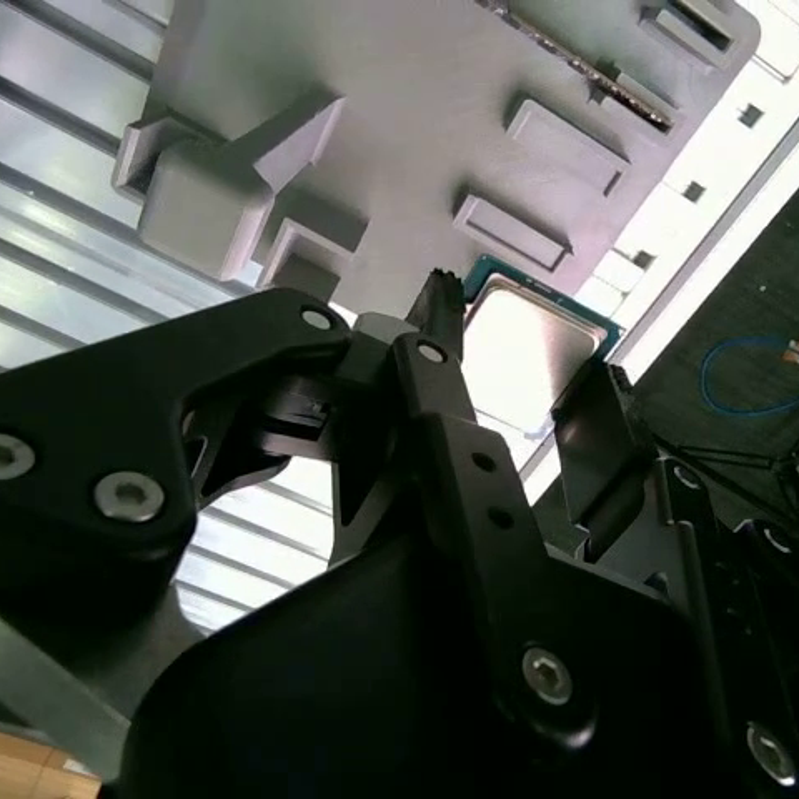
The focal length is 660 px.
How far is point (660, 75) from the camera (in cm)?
28.1
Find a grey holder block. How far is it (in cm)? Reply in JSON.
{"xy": [543, 132], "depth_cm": 28.4}
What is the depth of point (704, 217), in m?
0.322
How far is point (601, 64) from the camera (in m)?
0.280
